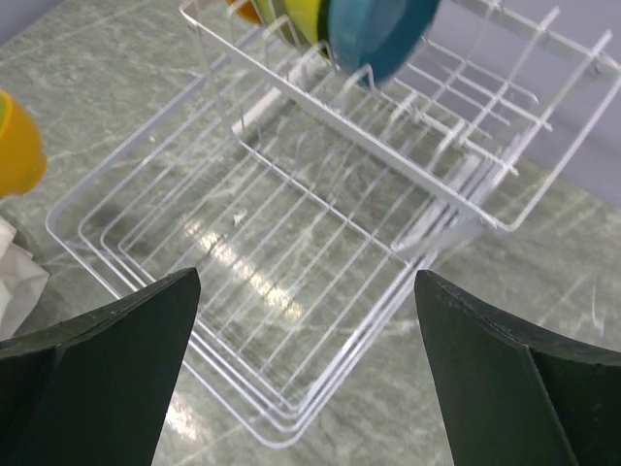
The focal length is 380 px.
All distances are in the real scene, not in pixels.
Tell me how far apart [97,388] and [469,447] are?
0.09m

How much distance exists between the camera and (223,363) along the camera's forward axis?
1.335 ft

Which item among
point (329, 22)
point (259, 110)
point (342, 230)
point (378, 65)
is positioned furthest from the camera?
point (259, 110)

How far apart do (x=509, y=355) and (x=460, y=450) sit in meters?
0.04

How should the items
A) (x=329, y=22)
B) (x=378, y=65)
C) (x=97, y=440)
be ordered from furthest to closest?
(x=378, y=65) > (x=329, y=22) > (x=97, y=440)

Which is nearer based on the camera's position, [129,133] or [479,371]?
[479,371]

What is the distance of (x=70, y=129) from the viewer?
535mm

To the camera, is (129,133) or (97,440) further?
(129,133)

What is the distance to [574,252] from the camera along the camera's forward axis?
436mm

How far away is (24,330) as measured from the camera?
1.421 ft

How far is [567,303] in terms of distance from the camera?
16.38 inches

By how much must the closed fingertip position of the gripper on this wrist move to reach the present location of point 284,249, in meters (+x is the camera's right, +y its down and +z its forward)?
(-0.034, 0.004, 0.305)

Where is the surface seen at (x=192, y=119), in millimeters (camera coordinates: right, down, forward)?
(-175, -155, 531)

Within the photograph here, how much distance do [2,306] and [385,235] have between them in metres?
0.41

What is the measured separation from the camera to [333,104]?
51.2 cm

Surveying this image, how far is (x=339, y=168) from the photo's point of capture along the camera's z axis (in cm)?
49.0

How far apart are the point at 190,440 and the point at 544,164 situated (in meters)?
0.52

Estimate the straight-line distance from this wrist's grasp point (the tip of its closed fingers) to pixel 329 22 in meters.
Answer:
0.17

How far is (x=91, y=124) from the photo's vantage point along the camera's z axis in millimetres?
536

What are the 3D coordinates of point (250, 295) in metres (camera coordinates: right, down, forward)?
(-0.077, 0.074, 0.436)

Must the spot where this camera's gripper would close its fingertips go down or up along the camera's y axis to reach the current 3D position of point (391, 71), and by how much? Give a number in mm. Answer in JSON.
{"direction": "up", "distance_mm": 140}

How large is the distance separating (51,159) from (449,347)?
0.59 metres

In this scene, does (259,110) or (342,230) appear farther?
(259,110)

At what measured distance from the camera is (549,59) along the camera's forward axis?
38.3cm

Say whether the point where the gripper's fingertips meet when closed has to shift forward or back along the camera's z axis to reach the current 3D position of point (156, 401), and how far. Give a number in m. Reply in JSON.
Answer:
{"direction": "back", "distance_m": 0.036}

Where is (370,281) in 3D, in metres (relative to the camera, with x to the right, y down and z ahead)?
(0.059, 0.057, 0.435)

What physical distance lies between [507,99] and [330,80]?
0.757ft
